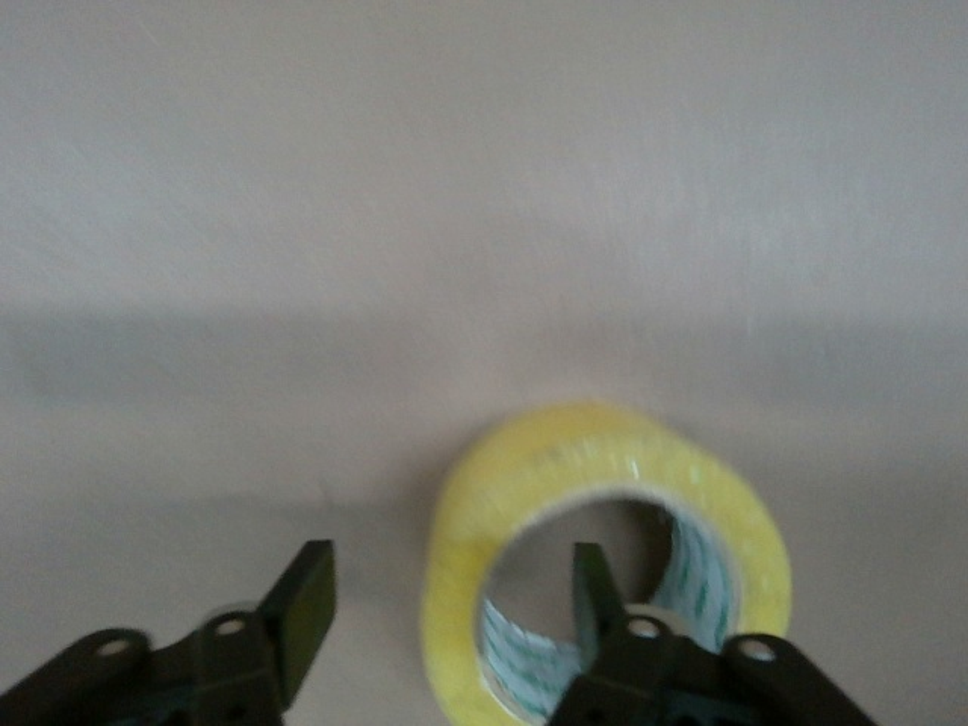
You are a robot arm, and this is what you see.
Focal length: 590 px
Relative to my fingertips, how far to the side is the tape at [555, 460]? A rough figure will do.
0.03 metres to the right, roughly.
